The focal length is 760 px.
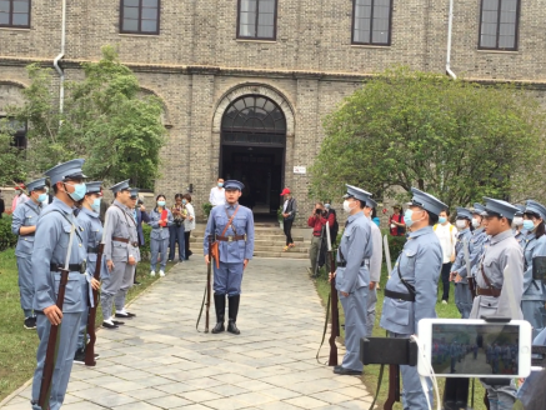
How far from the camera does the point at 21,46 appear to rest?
25.7m

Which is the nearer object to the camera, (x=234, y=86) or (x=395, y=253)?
(x=395, y=253)

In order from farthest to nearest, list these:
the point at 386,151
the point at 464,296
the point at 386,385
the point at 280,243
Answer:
the point at 280,243 → the point at 386,151 → the point at 464,296 → the point at 386,385

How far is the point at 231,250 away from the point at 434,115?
30.1ft

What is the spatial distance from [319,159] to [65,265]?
1390cm

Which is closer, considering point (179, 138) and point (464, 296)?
point (464, 296)

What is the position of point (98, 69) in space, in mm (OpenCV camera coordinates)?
(-5039, -3905, 21823)

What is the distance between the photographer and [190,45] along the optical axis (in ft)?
85.3

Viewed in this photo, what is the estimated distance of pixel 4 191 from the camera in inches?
964

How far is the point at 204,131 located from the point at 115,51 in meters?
4.72

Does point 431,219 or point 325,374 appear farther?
point 325,374

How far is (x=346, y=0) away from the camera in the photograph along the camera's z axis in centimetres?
2625

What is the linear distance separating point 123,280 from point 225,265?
1.63 meters

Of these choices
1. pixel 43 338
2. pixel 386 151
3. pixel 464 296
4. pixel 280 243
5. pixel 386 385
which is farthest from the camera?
pixel 280 243

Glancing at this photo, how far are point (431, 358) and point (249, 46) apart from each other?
24.7 m

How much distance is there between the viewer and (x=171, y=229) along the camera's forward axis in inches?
784

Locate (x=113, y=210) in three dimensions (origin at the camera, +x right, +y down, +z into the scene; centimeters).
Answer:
(-233, 8, 1105)

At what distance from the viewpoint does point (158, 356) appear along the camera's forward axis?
9.28m

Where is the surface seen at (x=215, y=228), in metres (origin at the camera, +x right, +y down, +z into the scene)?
(-0.84, 0.34, 11.07)

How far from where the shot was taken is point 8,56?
25.5 m

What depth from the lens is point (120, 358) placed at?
9.16 metres

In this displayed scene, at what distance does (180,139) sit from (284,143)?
11.8 feet

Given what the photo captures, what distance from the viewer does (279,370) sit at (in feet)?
29.0
